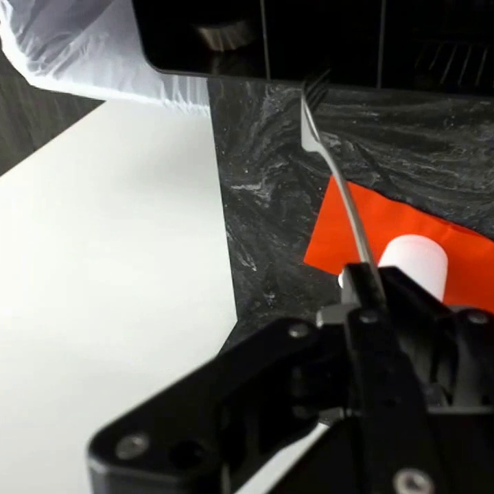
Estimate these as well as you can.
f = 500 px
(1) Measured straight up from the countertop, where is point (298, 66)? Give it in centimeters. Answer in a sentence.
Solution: It's 9 centimetres up.
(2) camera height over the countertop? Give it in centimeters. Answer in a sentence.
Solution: It's 40 centimetres up.
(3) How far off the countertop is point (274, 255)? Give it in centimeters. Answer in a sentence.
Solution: It's 0 centimetres up.
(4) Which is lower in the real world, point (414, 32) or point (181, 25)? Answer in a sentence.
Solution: It's point (414, 32).
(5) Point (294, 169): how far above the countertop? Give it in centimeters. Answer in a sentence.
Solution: Its height is 0 centimetres.
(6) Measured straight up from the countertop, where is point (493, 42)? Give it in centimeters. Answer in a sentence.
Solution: Its height is 2 centimetres.
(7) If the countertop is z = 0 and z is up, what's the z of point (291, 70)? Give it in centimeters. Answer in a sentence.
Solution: It's 10 centimetres up.
